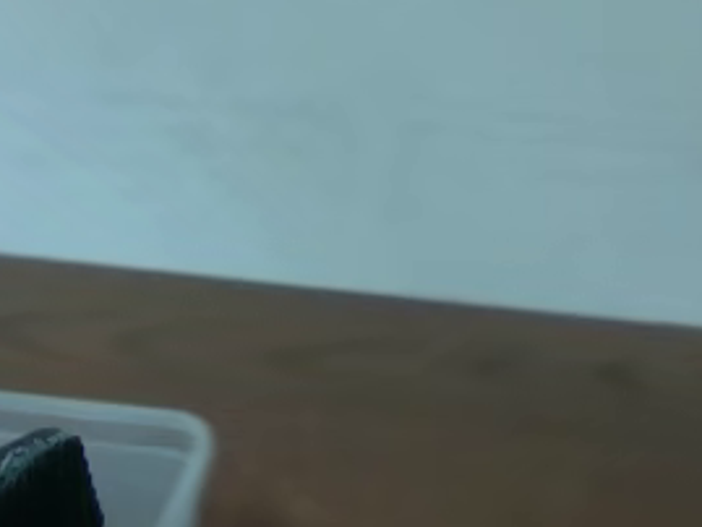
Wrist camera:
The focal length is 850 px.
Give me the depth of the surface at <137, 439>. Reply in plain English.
The estimated depth of the surface at <137, 439> from the camera is 34.7 centimeters.
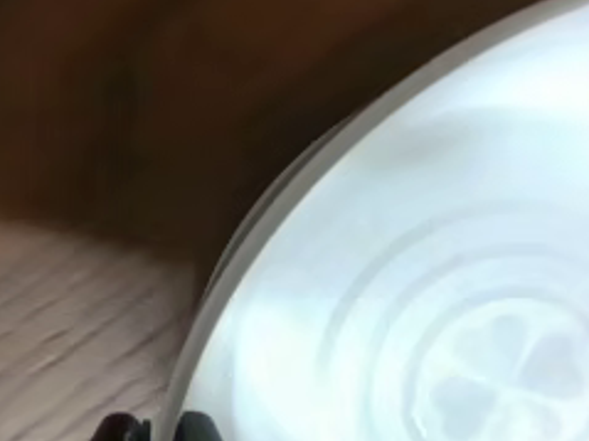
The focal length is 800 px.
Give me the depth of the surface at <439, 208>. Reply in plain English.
The estimated depth of the surface at <439, 208> from the camera is 11.5 centimeters.
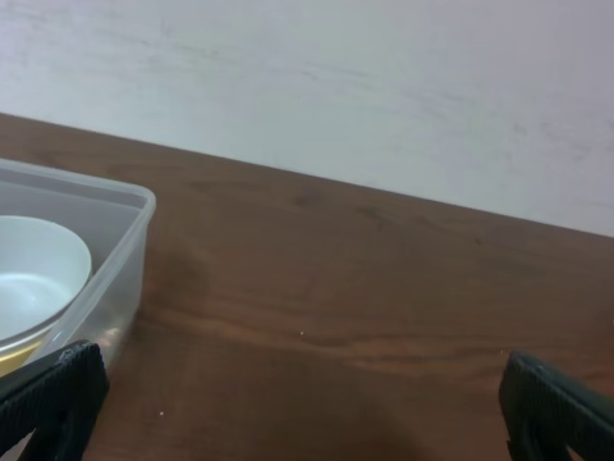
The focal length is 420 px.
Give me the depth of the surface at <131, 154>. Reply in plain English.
The estimated depth of the surface at <131, 154> from the camera is 55.2 centimeters.
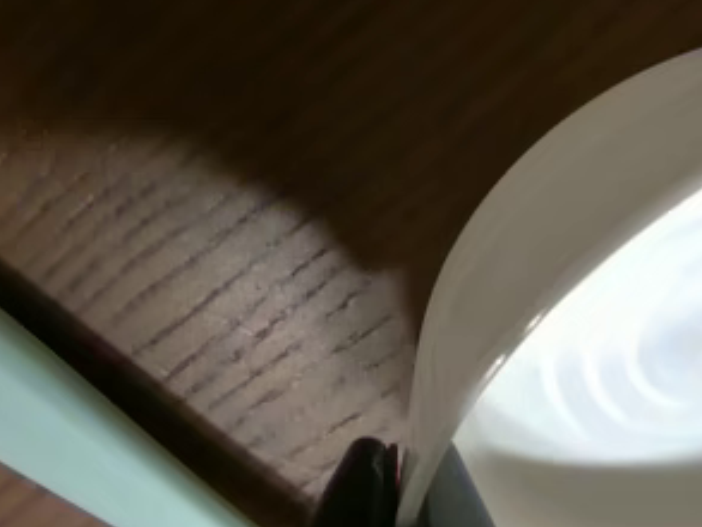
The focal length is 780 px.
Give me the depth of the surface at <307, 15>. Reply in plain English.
The estimated depth of the surface at <307, 15> from the camera is 9.6 centimeters.
